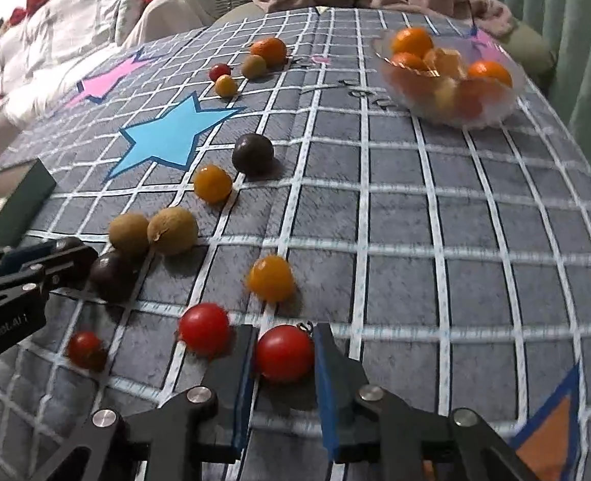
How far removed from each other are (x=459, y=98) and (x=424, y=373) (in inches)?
6.81

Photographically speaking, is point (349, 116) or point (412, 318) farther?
point (349, 116)

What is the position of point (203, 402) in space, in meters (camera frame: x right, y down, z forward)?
(-0.023, 0.040, 0.068)

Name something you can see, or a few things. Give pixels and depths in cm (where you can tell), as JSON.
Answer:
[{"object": "glass bowl", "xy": [489, 111]}, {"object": "red tomato", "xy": [283, 353], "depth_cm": 10.4}]

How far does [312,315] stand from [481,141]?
17.6 centimetres

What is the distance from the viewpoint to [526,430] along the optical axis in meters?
0.09

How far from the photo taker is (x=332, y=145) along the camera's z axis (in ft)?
0.66

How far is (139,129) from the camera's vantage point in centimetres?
26.4

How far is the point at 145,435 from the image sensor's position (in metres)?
0.06

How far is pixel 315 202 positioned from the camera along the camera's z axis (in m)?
0.17

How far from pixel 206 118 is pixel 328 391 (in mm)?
243

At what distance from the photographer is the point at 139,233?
15.8cm

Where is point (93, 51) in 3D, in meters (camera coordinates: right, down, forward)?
(-0.903, -0.880, 1.027)

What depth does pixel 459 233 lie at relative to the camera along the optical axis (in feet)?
0.49

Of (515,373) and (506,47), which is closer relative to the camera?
(515,373)

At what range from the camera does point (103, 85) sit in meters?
0.40

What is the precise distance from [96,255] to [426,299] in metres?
0.19

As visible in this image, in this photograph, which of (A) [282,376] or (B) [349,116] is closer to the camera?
(A) [282,376]
